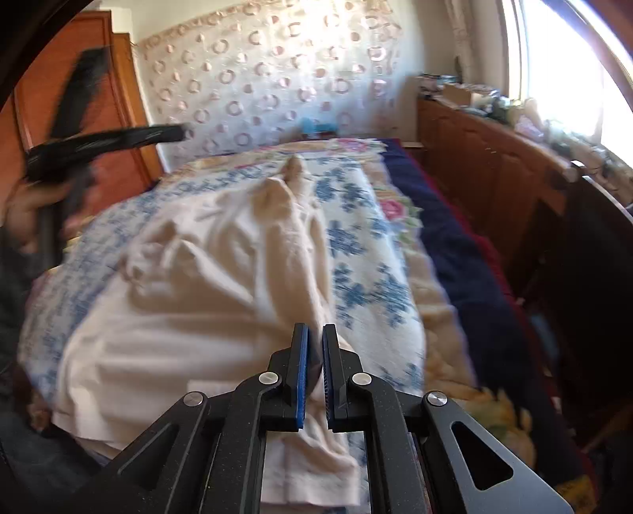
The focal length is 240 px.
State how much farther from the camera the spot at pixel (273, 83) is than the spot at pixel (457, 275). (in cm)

104.3 cm

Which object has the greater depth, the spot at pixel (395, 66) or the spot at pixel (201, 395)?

the spot at pixel (395, 66)

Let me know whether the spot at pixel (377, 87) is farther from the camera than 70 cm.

yes

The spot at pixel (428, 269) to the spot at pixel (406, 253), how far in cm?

7.1 cm

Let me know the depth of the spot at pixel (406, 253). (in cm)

59.1 cm

